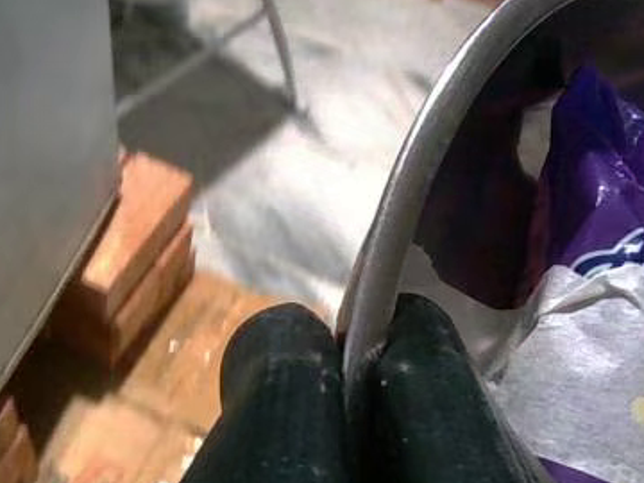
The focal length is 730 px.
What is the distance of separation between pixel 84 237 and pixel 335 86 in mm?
698

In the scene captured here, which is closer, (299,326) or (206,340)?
(299,326)

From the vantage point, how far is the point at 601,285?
0.115 m

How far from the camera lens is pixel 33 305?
0.683 metres

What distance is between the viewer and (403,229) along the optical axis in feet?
0.285

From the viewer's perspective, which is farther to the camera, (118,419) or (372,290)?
(118,419)

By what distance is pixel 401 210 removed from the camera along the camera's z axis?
3.43 inches

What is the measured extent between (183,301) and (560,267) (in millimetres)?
876

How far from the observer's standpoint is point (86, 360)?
0.879 m

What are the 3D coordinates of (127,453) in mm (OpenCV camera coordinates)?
(-228, 248, 815)

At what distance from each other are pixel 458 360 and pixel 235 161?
43.65 inches

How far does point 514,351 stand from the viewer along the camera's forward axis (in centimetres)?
12.0

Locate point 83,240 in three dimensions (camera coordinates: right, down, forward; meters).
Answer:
(-0.255, -0.001, 0.754)

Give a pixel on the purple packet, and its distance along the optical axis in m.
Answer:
(603, 224), 0.119 m

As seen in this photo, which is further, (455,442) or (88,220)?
(88,220)

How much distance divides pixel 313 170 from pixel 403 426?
1126 mm

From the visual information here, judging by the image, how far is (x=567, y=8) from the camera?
0.132m

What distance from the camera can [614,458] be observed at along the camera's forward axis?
102 millimetres
